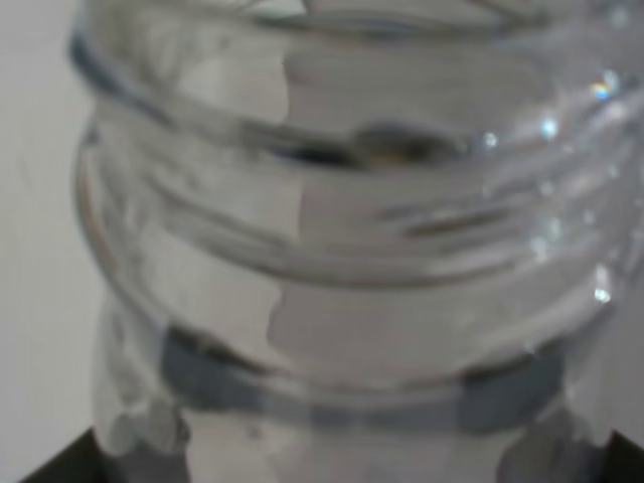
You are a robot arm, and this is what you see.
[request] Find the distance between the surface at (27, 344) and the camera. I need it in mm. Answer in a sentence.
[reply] Measured from the camera, the surface at (27, 344) is 313 mm away.
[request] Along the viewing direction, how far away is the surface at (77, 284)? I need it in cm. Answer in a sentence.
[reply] The surface at (77, 284) has a depth from the camera of 34.4 cm.
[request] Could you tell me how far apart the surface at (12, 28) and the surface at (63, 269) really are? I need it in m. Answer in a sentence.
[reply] The straight-line distance between the surface at (12, 28) and the surface at (63, 269) is 0.123 m.
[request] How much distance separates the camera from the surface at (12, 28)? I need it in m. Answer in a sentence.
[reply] The surface at (12, 28) sits 0.288 m from the camera.
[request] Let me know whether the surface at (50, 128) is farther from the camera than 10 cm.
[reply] yes
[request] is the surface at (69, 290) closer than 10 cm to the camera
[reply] no
